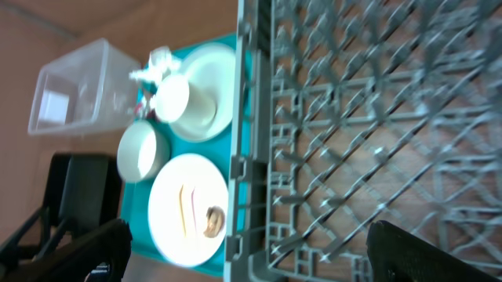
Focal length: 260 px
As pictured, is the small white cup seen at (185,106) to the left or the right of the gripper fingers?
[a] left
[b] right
[a] left
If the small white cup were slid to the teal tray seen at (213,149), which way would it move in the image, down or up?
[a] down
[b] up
[a] down
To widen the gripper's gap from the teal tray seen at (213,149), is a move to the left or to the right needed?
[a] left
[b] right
[b] right
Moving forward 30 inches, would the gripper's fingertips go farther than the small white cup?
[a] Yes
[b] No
[a] Yes
